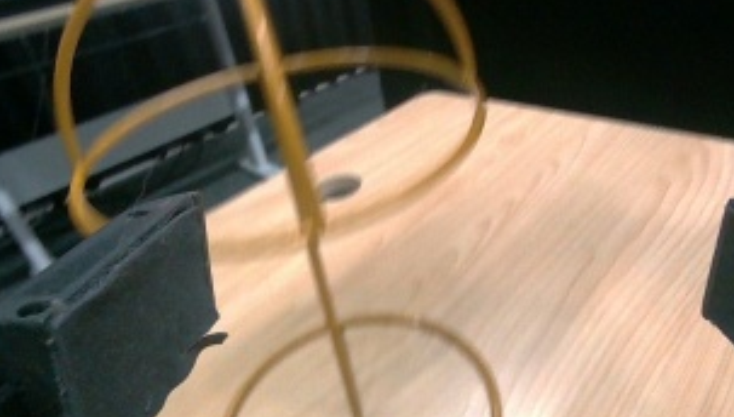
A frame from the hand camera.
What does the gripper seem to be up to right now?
It seems to be reaching for or handling the gold-coloured looped frame above the table.

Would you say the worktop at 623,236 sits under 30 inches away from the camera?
yes

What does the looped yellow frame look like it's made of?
It looks like metal wire with a gold or yellow finish.

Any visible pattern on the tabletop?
Light wood grain

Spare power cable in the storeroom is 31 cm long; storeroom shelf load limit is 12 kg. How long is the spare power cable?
31 cm

